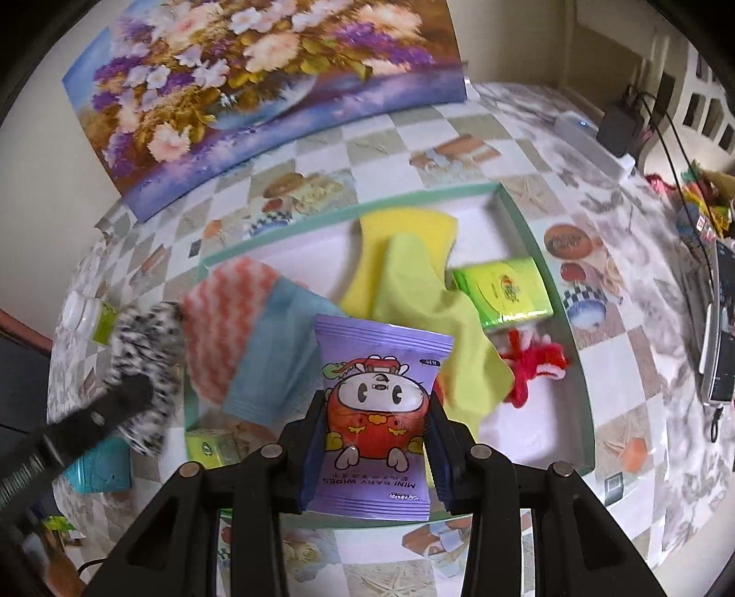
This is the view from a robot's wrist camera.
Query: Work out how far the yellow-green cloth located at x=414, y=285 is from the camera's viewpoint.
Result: 0.168 metres, roughly.
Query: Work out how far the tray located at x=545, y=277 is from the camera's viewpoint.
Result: 0.172 metres, roughly.
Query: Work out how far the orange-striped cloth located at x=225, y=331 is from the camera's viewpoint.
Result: 0.171 metres, roughly.
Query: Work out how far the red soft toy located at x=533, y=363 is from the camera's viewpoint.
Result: 0.156 metres, roughly.
